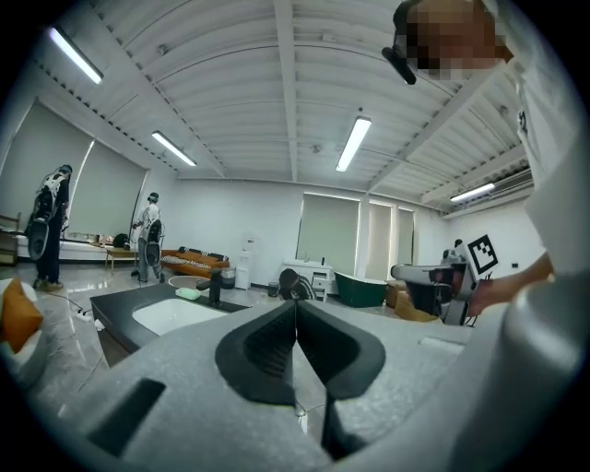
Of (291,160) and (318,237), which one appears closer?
(291,160)

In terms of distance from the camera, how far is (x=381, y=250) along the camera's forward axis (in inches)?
138.19

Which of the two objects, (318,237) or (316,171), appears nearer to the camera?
(316,171)

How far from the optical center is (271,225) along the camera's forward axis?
352.6 centimetres

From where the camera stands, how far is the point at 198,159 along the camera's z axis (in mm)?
2951

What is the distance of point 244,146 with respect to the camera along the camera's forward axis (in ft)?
8.051

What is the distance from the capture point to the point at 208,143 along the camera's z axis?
2.312m

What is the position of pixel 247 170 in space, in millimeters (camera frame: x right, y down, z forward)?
(-1294, -1672, 3414)

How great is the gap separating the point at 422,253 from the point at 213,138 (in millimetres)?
6103

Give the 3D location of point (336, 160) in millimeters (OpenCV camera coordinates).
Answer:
(848, -1498, 2647)

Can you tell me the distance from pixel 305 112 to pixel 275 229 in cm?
258.4

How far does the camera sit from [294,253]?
11.362ft

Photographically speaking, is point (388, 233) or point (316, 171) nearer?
point (316, 171)

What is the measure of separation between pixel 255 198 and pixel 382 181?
3142 millimetres

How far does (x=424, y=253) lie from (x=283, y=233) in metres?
4.288

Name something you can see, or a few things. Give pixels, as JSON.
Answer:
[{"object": "sink counter", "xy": [119, 311]}]

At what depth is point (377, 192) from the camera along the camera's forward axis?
333.8 cm

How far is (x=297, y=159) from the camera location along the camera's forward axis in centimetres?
280.1
